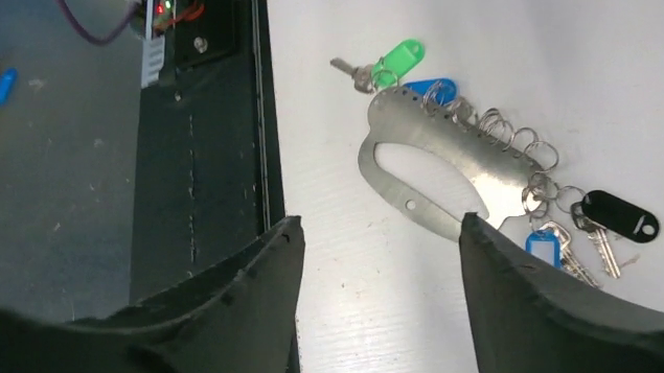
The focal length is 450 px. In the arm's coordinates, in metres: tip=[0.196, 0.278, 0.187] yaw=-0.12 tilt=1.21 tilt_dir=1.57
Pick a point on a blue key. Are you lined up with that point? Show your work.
Blue key: at (543, 245)
Spot straight below the gripper: (463, 271)
Gap right in the image: about 0.055 m
Gap up in the image: about 0.016 m
Image right, in the arm's axes = (cos(yaw), sin(yaw)) = (cos(-0.12), sin(-0.12)) = (0.993, -0.120)
Image up, in the arm's axes = (-sin(yaw), cos(yaw)) = (0.120, 0.993)
Move = gap right * image right + gap up * image up = 0.055 * (0.993, -0.120) + 0.016 * (0.120, 0.993) = (0.057, 0.009) m
Goal = tip + move = (0.196, 0.278) + (0.057, 0.009) = (0.253, 0.287) m
Length of the move = sqrt(0.057^2 + 0.009^2) = 0.058 m
Lined up (within 0.02 m)? 0.058 >= 0.02, so no
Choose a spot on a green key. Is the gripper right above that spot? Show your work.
Green key: at (402, 60)
Spot straight below the gripper: (463, 271)
Gap right in the image: about -0.041 m
Gap up in the image: about 0.170 m
Image right, in the arm's axes = (cos(yaw), sin(yaw)) = (cos(-0.12), sin(-0.12)) = (0.993, -0.120)
Image up, in the arm's axes = (-sin(yaw), cos(yaw)) = (0.120, 0.993)
Move = gap right * image right + gap up * image up = -0.041 * (0.993, -0.120) + 0.170 * (0.120, 0.993) = (-0.020, 0.174) m
Goal = tip + move = (0.196, 0.278) + (-0.020, 0.174) = (0.176, 0.452) m
Length of the move = sqrt((-0.020)^2 + 0.174^2) = 0.175 m
Lined up (within 0.02 m)? 0.175 >= 0.02, so no
